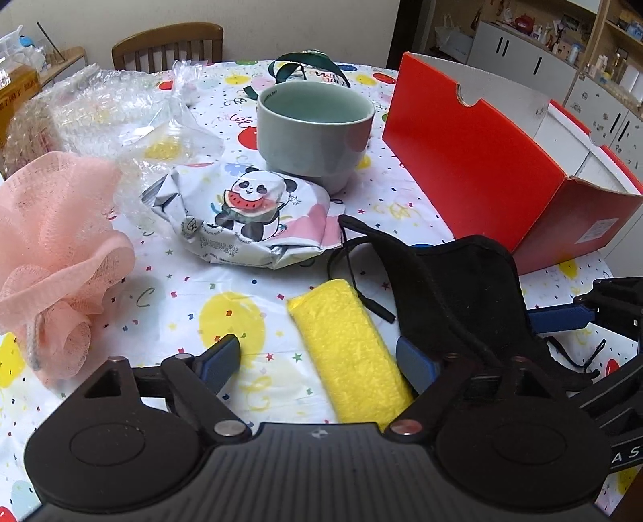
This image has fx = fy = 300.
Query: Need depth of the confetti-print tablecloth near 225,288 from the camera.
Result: about 17.9 centimeters
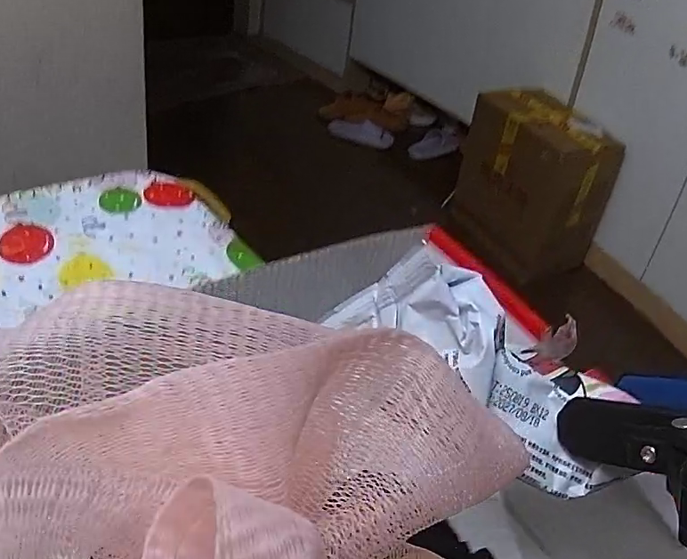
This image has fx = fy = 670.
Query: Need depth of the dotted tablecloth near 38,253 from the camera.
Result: about 45.0 centimeters
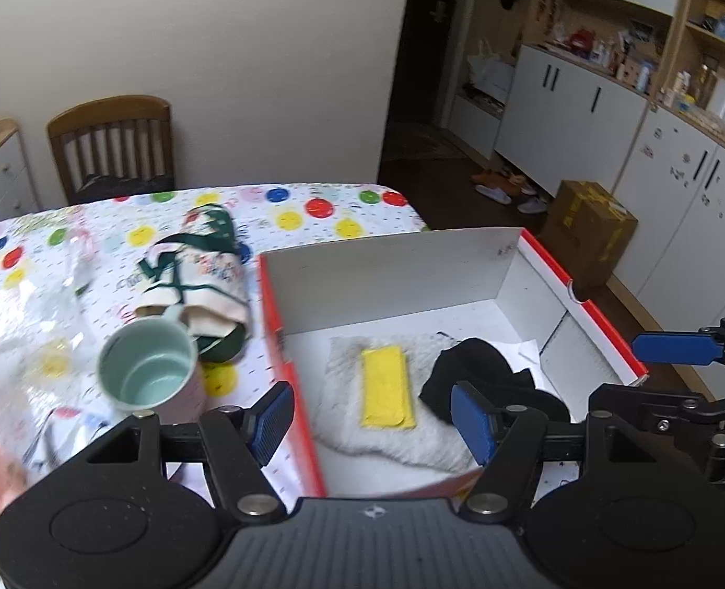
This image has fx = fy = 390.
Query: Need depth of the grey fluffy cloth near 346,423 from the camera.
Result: about 30.9 centimeters
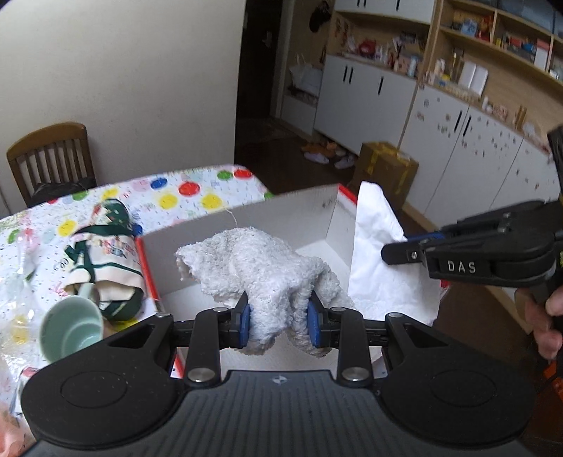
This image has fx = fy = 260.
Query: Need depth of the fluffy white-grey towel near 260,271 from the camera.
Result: about 13.6 centimeters
